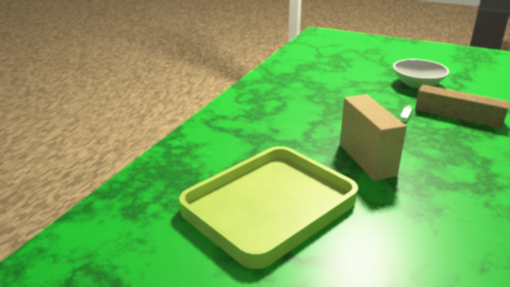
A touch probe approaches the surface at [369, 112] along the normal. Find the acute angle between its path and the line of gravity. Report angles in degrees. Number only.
1
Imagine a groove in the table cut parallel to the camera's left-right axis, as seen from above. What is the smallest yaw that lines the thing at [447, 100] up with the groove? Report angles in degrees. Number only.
31
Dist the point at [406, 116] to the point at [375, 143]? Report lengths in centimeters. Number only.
22.3
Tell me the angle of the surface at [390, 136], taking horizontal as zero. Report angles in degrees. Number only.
90
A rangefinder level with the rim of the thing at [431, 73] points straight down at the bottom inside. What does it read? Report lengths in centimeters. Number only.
3.5
